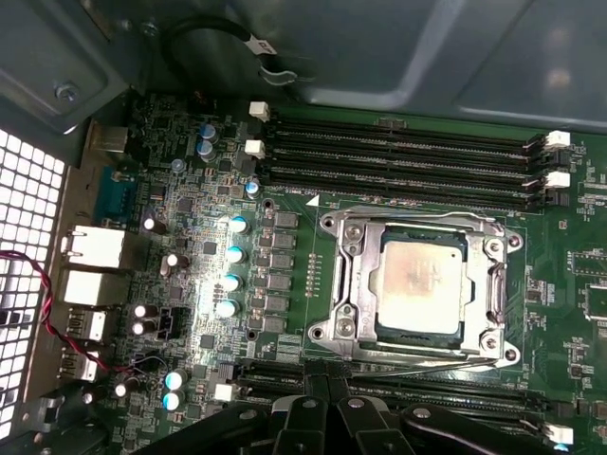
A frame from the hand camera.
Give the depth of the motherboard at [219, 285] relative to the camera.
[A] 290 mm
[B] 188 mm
B

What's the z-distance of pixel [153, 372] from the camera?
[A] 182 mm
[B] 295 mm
A

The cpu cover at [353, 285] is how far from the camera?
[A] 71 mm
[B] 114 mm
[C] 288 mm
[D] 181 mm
D

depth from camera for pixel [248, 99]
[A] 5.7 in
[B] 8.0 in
B

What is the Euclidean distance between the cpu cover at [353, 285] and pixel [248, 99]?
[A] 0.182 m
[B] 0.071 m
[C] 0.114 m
C

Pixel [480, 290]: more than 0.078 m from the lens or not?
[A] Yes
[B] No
A

